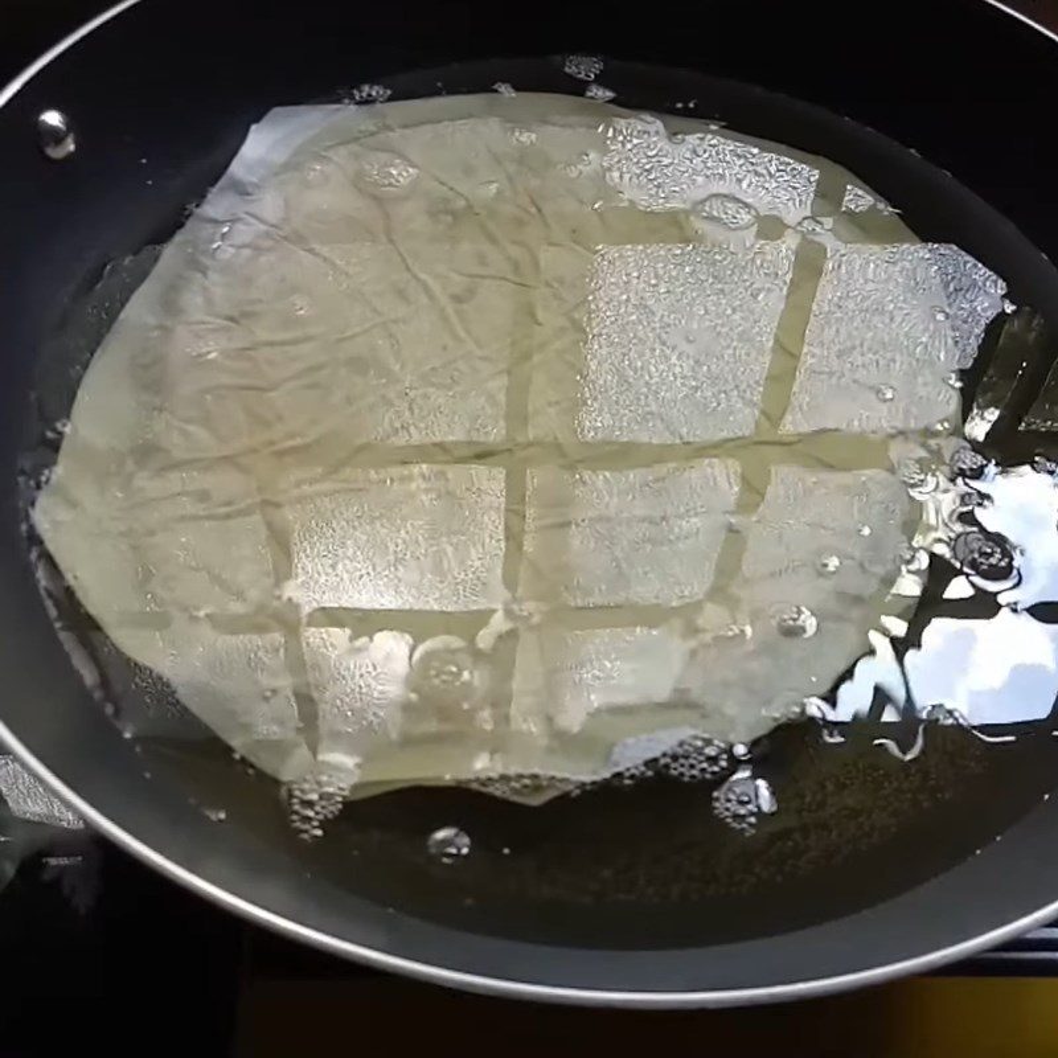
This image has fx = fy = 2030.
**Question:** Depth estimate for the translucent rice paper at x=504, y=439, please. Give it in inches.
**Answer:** 17.3 in

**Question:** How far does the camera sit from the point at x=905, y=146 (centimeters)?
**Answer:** 49.3 cm

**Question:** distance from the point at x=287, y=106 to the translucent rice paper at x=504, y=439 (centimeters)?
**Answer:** 11.1 cm

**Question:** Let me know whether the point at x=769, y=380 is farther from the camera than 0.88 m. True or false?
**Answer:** False

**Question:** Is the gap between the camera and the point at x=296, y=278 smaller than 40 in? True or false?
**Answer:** True

